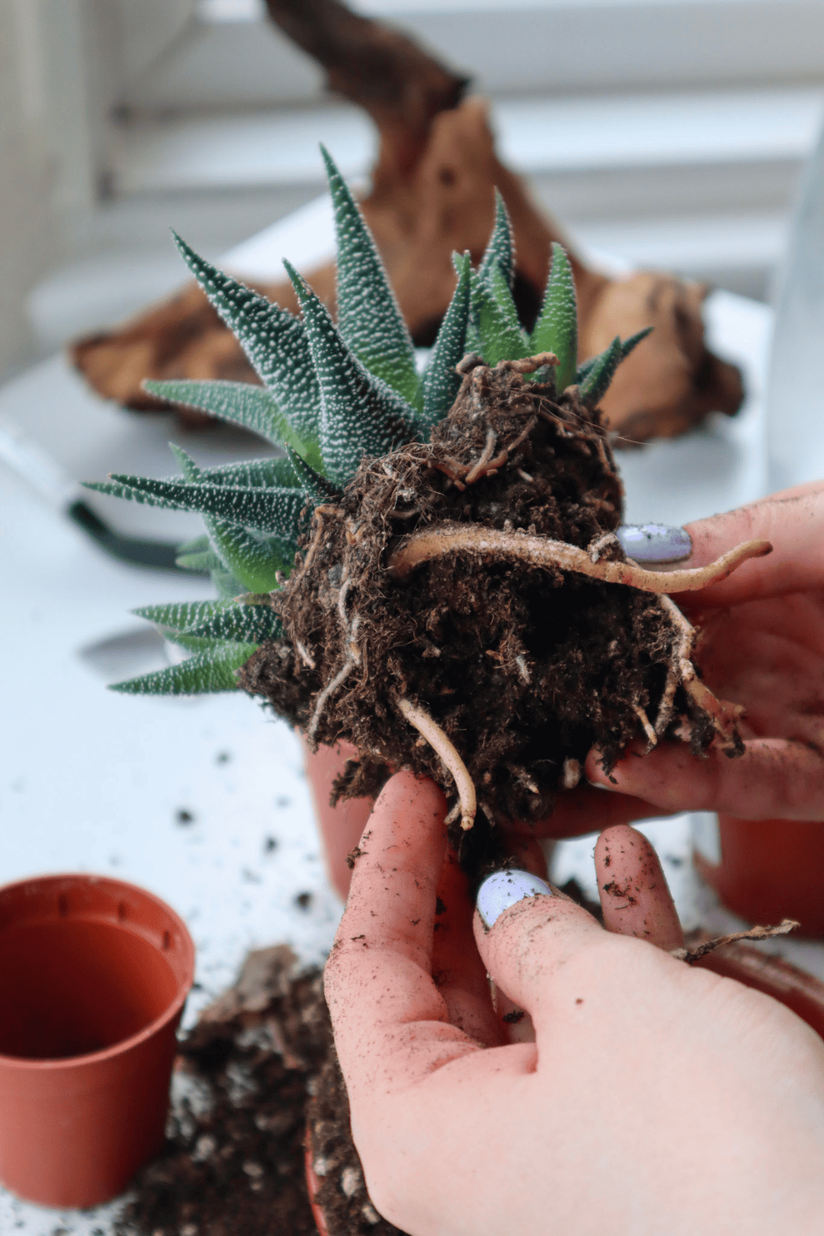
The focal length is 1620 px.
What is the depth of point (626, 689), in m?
0.274
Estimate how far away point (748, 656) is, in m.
0.337
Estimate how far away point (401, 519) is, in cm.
26.9
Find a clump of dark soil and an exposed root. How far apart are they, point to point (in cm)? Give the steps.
Clump of dark soil: at (478, 610), depth ~ 27.2 cm
Exposed root: at (559, 556), depth ~ 26.5 cm
Difference in the image plane ~ 1.5 cm
Depth difference = 27.2 - 26.5 = 0.7 cm
Distance = sqrt(difference in the image plane**2 + depth difference**2) = sqrt(1.5**2 + 0.7**2) = 1.7 cm
